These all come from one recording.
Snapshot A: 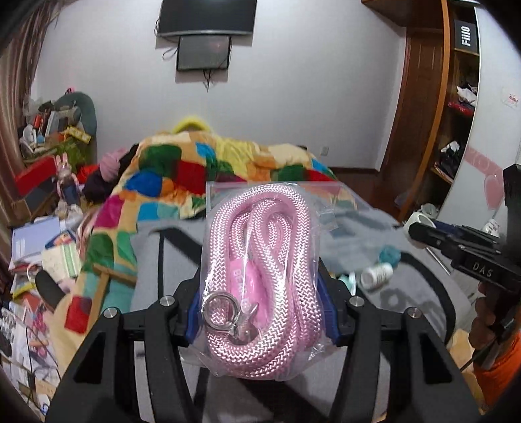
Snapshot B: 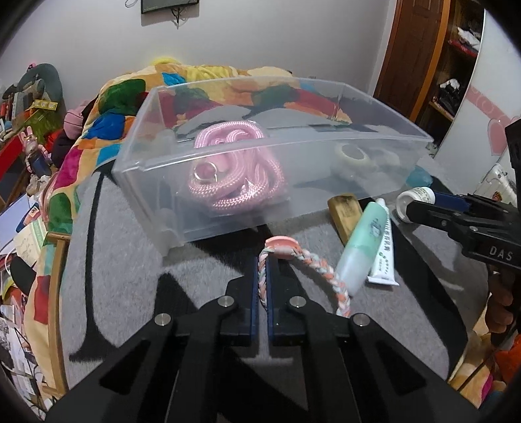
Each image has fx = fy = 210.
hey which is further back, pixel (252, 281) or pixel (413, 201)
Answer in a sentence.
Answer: The farther one is pixel (413, 201).
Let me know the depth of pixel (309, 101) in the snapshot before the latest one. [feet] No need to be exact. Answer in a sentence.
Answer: I'd estimate 5ft.
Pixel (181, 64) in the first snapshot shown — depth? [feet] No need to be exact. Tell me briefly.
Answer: Depth: 4ft.
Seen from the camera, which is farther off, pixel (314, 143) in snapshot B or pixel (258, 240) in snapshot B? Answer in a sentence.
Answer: Pixel (258, 240) in snapshot B is farther.
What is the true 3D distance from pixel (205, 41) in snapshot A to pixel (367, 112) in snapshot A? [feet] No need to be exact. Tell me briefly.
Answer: Approximately 6ft.
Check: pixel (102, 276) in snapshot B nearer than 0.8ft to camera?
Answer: Yes
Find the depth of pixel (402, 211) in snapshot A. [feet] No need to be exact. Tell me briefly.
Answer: Around 4ft.
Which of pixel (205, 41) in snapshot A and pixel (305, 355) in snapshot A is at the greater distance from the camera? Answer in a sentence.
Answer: That would be pixel (205, 41) in snapshot A.
